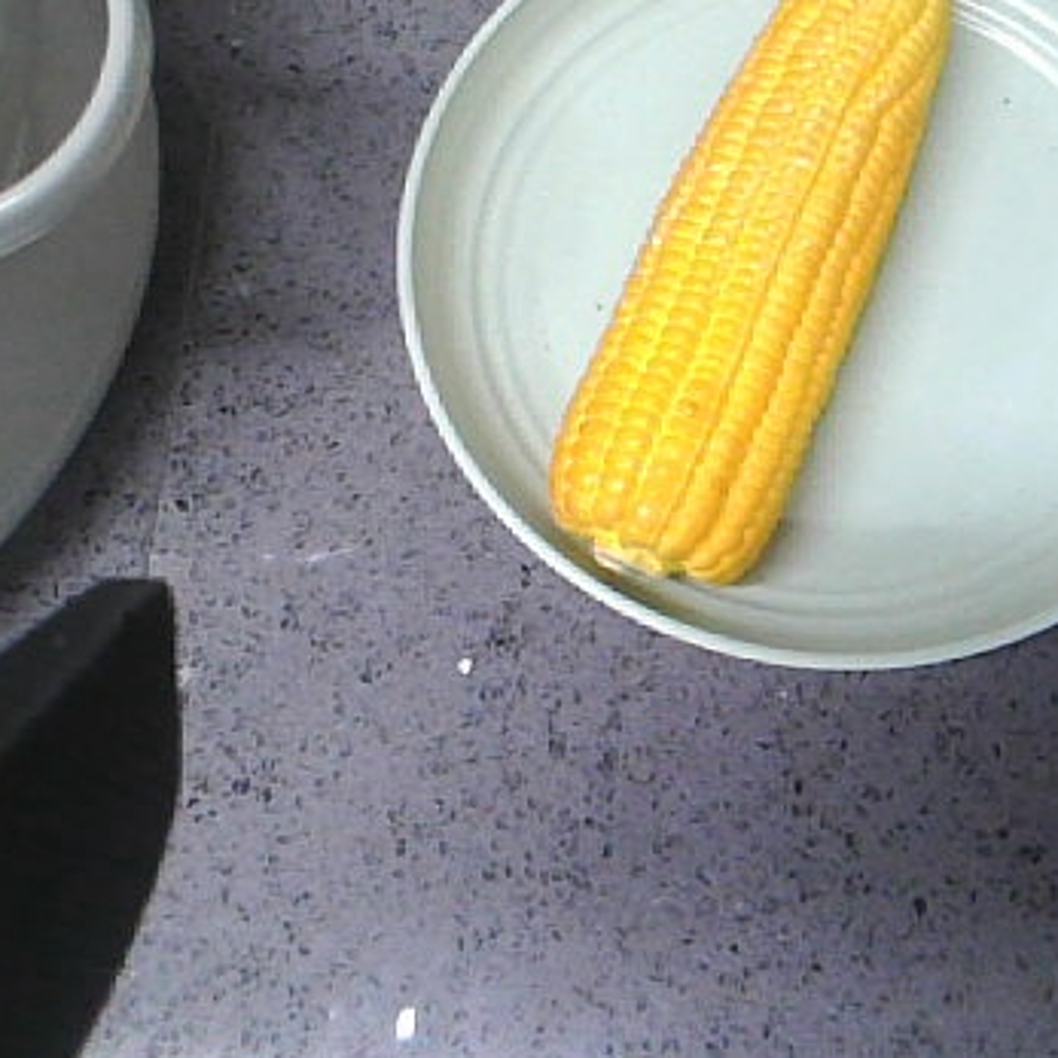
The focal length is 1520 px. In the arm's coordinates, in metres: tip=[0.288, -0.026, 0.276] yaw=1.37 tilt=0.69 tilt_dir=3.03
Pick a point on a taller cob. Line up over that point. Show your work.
Taller cob: pixel (696, 403)
Going straight down, the gripper lands at: (695, 787)
Gap right in the image ≈ 0.001 m
Gap up in the image ≈ 0.071 m
Image right, in the arm's axes = (cos(yaw), sin(yaw)) = (cos(1.37), sin(1.37)) = (0.199, 0.980)
Image up, in the arm's axes = (-sin(yaw), cos(yaw)) = (-0.980, 0.199)
Move = gap right * image right + gap up * image up = 0.001 * (0.199, 0.980) + 0.071 * (-0.980, 0.199) = (-0.069, 0.015) m
New position = tip + move = (0.288, -0.026) + (-0.069, 0.015) = (0.219, -0.011) m
Distance to move = sqrt((-0.069)^2 + 0.015^2) = 0.071 m
Already lined up (within 0.02 m)? 0.071 >= 0.02, so no
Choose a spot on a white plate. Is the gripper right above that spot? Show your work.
White plate: pixel (1050, 388)
Going straight down, the gripper lands at: (695, 787)
Gap right in the image ≈ 0.080 m
Gap up in the image ≈ 0.088 m
Image right, in the arm's axes = (cos(yaw), sin(yaw)) = (cos(1.37), sin(1.37)) = (0.199, 0.980)
Image up, in the arm's axes = (-sin(yaw), cos(yaw)) = (-0.980, 0.199)
Move = gap right * image right + gap up * image up = 0.080 * (0.199, 0.980) + 0.088 * (-0.980, 0.199) = (-0.070, 0.096) m
New position = tip + move = (0.288, -0.026) + (-0.070, 0.096) = (0.218, 0.070) m
Distance to move = sqrt((-0.070)^2 + 0.096^2) = 0.119 m
Lined up (within 0.02 m)? 0.119 >= 0.02, so no
